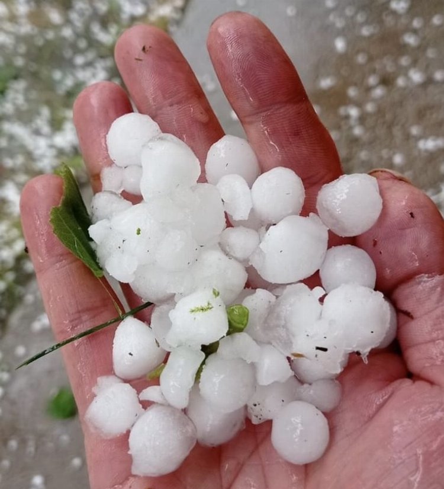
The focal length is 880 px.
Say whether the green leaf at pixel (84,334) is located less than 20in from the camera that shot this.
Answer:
Yes.
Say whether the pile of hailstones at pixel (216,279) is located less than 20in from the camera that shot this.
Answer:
Yes.
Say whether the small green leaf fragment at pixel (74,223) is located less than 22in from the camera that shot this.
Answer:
Yes.
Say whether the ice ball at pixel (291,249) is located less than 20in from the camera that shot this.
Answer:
Yes.
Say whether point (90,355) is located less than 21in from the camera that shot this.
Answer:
Yes.
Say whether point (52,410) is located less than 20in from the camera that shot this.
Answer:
Yes.
